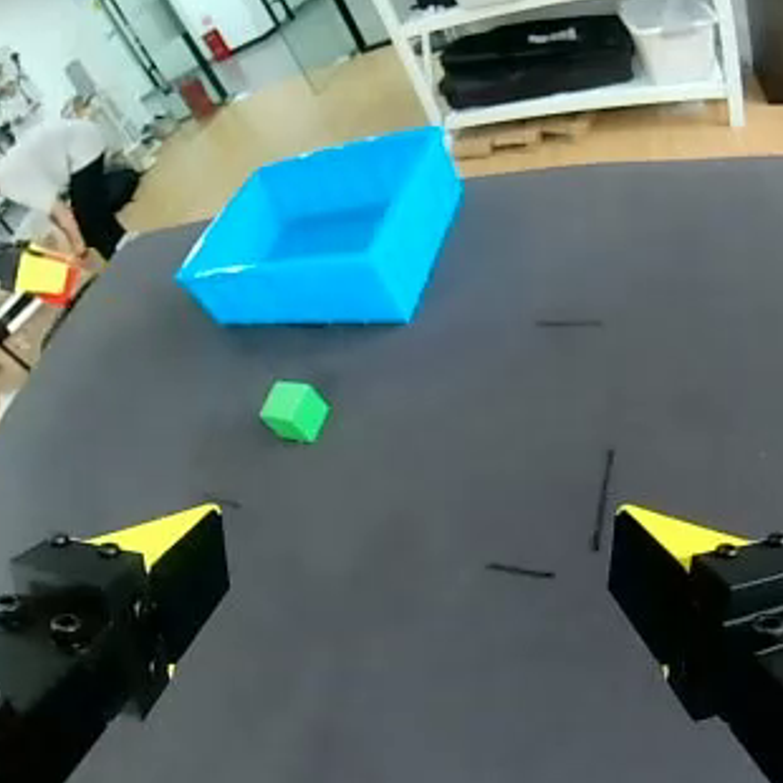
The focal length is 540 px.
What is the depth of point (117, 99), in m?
3.860
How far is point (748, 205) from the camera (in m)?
0.348
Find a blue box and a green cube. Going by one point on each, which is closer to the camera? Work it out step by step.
Blue box: at (309, 284), depth ≈ 39.4 cm
Green cube: at (294, 405), depth ≈ 35.1 cm
Compare the depths: 35.1 < 39.4
Answer: green cube
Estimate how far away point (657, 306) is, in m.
0.325
